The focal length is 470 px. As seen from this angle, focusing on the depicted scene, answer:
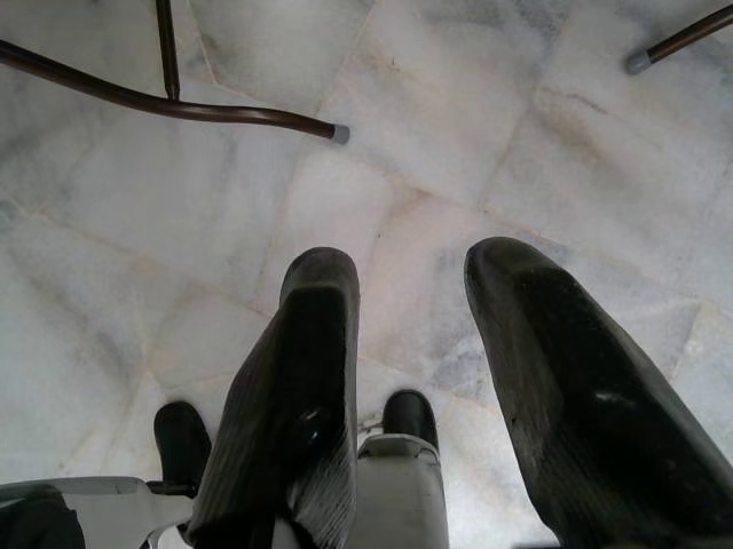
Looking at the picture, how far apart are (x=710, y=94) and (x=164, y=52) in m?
0.729

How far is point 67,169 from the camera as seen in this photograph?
72.1cm

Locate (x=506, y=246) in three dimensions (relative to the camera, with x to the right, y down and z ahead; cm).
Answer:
(2.8, -0.4, 9.3)

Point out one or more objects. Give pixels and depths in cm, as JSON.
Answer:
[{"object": "tiled floor", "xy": [459, 125], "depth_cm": 66.1}]

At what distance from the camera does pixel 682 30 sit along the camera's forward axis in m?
0.612

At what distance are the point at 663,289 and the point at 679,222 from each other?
0.310ft

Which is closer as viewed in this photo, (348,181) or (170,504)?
(170,504)

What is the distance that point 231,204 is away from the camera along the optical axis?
67.8 cm

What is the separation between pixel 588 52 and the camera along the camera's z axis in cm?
65.8

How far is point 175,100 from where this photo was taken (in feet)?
1.826

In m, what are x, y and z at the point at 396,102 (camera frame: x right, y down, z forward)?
(0.041, -0.242, 0.674)

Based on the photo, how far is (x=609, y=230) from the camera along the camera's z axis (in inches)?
24.77

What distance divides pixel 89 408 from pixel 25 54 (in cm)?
47.1

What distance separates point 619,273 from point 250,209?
0.520 m

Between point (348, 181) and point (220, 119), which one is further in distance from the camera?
point (348, 181)

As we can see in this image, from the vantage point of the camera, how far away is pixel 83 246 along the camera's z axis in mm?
695

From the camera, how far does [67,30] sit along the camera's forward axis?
79.1 cm

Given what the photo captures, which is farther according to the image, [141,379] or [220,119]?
[141,379]
